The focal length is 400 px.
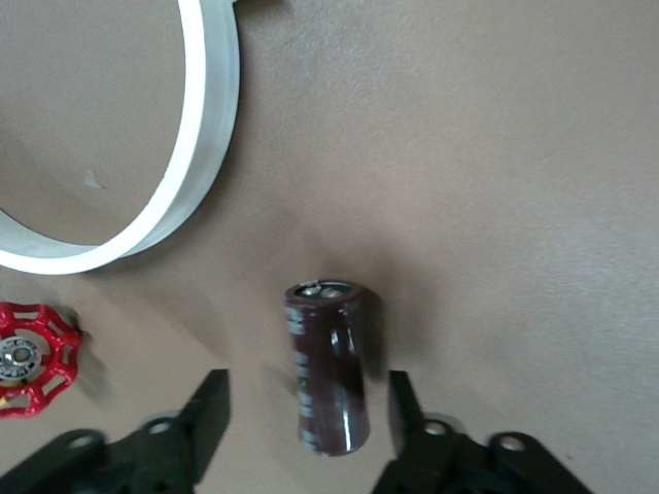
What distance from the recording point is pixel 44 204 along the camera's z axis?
0.187 m

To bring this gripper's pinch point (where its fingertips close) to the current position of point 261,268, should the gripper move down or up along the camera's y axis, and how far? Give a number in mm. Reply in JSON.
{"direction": "up", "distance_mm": 55}

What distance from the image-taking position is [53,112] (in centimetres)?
17.5

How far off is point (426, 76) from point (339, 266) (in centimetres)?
7.8

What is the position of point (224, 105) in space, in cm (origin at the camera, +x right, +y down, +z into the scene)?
(-4.0, -5.3, 14.6)

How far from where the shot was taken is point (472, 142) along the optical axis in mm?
142

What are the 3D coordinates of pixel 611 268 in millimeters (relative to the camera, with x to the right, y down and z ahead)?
(100, 6, 142)

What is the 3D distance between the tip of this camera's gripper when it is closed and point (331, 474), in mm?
51

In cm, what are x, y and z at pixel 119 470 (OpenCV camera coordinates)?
(-5.5, 5.7, 10.3)

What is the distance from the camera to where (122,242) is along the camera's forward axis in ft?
0.498

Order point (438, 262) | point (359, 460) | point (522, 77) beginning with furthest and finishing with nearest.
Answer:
point (359, 460), point (438, 262), point (522, 77)

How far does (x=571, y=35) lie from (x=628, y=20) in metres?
0.016

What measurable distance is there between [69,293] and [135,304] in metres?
0.037

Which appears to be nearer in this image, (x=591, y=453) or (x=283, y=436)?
(x=591, y=453)

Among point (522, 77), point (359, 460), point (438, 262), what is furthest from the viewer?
point (359, 460)

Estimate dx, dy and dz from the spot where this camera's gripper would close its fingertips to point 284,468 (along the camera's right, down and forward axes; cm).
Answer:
(-1.3, 4.4, 2.9)

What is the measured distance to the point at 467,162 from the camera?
0.472 ft

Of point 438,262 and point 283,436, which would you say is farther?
point 283,436

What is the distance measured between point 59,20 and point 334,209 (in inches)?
5.46

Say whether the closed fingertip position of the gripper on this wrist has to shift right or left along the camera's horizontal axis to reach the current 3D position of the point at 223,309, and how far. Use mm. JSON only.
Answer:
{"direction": "left", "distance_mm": 39}

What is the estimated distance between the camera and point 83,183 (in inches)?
7.08

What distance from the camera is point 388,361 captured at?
0.168m

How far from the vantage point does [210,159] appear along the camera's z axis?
0.150m

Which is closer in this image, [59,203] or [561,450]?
[561,450]

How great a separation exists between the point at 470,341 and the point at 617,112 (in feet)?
0.312

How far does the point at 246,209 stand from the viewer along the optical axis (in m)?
0.166

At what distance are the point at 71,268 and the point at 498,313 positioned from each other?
0.568 feet
